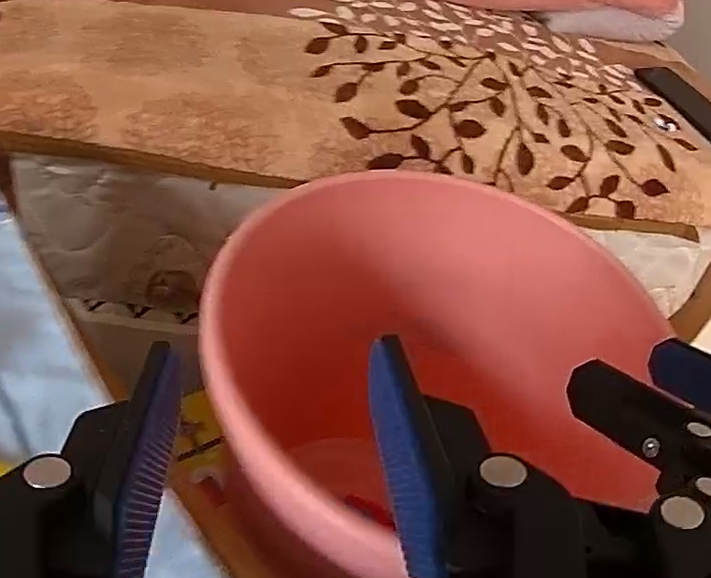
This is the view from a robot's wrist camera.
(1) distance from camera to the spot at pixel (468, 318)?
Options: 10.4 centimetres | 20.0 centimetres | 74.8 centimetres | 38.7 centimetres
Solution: 38.7 centimetres
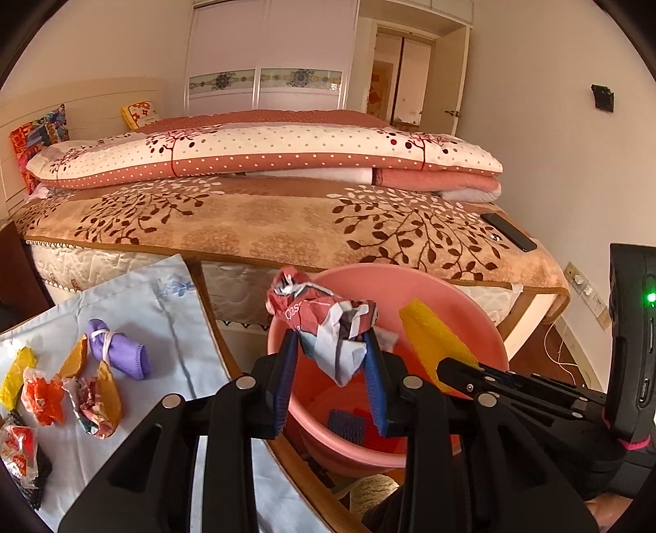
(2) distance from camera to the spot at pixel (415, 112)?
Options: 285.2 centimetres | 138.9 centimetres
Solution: 285.2 centimetres
